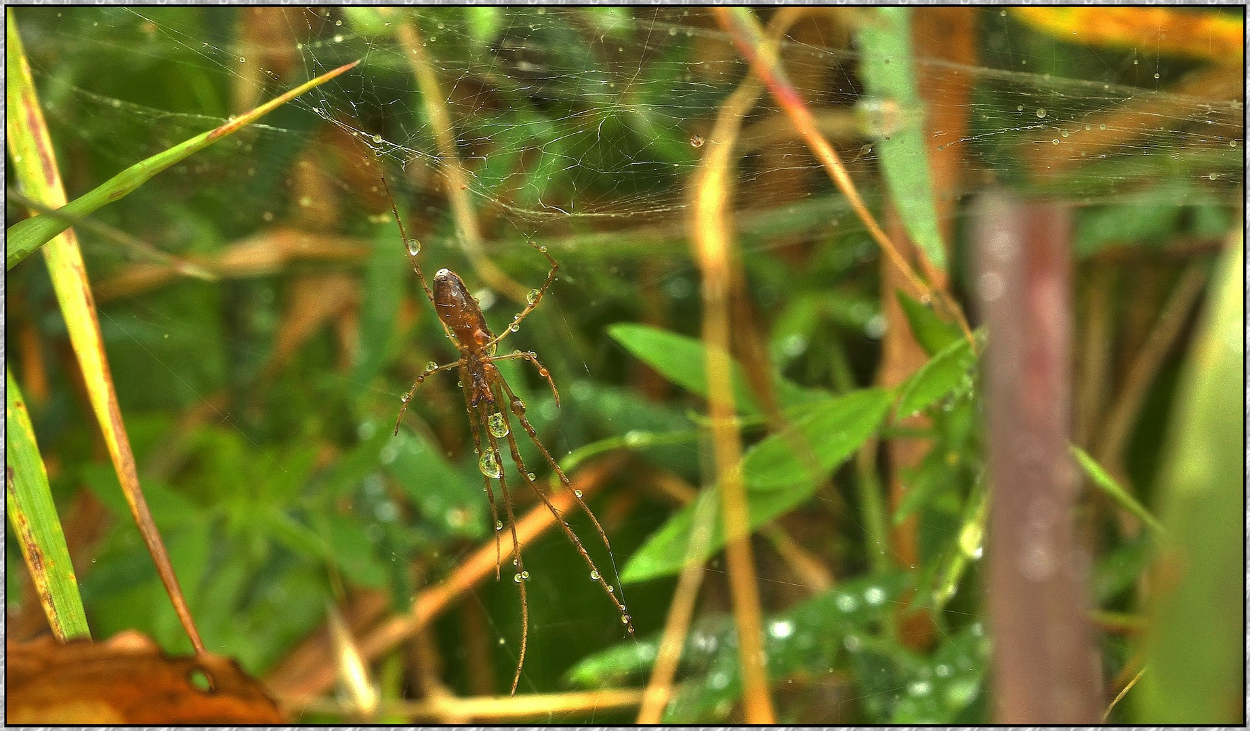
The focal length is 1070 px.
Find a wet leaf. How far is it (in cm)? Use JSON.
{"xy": [133, 174], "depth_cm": 8.1}
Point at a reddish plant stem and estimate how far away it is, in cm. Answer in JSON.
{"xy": [1032, 470], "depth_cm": 6.9}
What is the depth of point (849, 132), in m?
0.104
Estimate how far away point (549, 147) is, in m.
0.108
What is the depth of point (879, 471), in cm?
11.3
